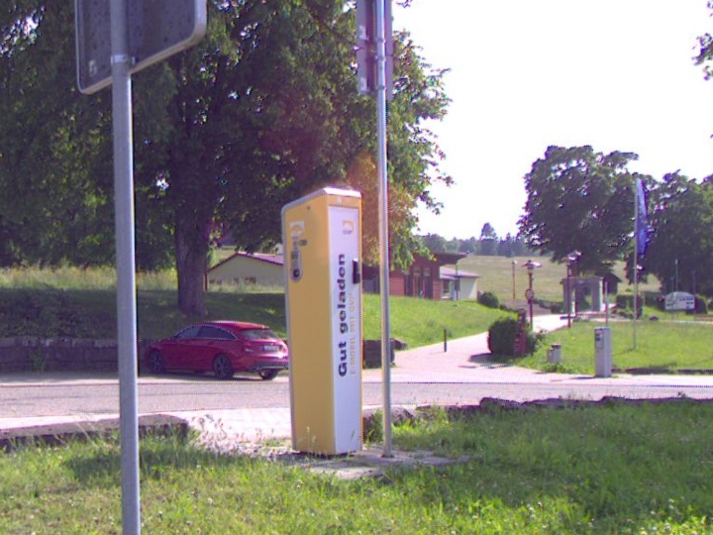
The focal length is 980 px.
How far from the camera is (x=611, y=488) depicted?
674cm

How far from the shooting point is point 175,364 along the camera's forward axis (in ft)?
84.2

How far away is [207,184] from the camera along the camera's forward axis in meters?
31.2

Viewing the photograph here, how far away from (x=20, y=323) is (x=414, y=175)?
14777 mm

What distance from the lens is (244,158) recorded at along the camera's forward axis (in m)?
31.7

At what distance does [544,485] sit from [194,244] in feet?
86.2

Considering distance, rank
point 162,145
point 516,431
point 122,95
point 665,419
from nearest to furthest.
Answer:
point 122,95
point 516,431
point 665,419
point 162,145

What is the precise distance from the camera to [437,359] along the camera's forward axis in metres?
36.9

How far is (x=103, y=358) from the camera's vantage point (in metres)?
26.7

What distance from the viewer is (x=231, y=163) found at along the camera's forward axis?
3173 cm

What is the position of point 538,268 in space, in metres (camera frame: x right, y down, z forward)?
(6.40, 0.11, 39.15)

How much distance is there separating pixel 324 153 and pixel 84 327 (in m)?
8.63

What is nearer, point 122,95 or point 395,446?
point 122,95

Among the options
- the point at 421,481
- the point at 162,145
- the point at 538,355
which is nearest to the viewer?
the point at 421,481

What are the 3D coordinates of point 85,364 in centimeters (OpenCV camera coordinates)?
(-734, 251, 2617)

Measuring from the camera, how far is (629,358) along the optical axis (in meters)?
42.6

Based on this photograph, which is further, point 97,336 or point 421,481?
point 97,336

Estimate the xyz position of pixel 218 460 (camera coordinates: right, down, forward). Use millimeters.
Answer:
(-848, 1149, 6059)

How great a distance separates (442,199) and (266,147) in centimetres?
1318

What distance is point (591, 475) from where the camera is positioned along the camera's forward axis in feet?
23.8

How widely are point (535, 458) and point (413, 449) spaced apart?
863mm

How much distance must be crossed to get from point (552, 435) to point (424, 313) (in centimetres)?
4648

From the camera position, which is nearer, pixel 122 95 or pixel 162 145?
pixel 122 95
